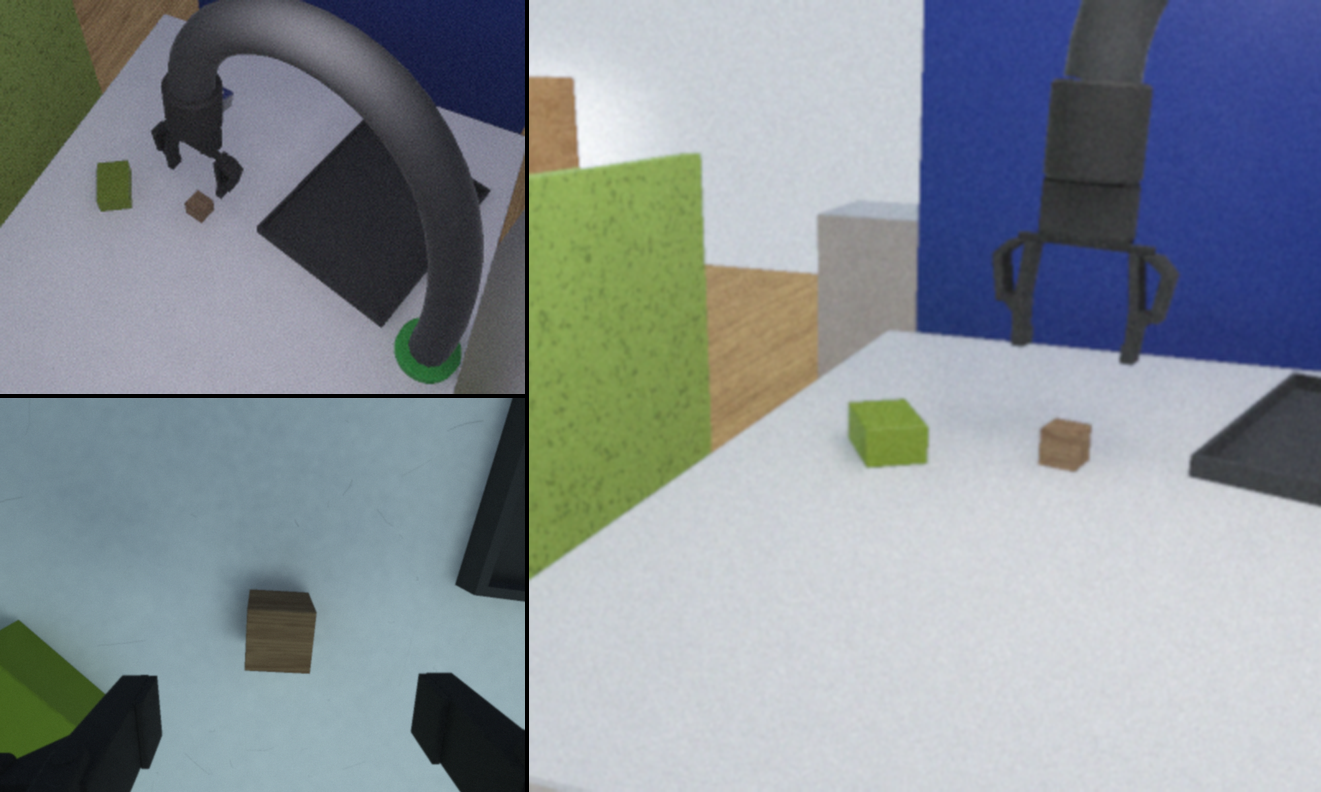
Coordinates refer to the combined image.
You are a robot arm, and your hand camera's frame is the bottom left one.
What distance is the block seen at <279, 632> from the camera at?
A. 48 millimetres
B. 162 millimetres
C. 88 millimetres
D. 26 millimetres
B
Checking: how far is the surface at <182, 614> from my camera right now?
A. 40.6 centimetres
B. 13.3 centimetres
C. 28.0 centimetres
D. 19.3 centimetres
D
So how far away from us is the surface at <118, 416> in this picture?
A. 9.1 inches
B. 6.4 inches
B
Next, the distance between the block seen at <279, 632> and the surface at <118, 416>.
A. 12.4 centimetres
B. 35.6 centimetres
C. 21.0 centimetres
A
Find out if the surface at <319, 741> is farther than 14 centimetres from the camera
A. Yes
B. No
A
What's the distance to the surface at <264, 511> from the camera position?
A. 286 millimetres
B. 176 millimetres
B
